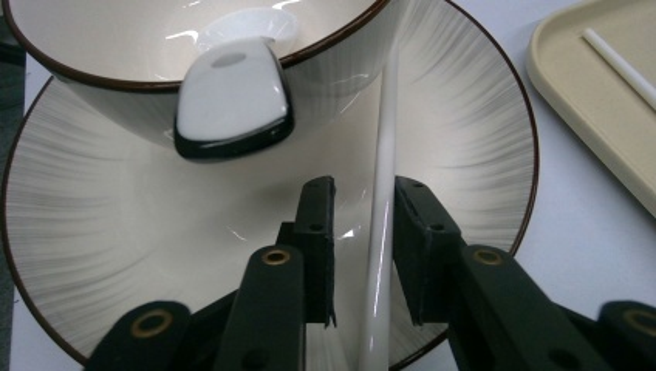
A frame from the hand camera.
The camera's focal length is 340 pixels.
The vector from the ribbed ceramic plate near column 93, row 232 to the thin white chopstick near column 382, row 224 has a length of 10.6 cm.
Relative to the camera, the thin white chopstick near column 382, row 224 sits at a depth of 8.1 cm.
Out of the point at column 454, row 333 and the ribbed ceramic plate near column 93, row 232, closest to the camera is the point at column 454, row 333.
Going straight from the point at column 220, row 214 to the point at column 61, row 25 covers 7.6 cm.
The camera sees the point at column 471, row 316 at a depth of 6.3 cm.
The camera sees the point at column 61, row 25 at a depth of 9.9 cm.
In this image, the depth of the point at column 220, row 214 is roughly 12.9 cm.
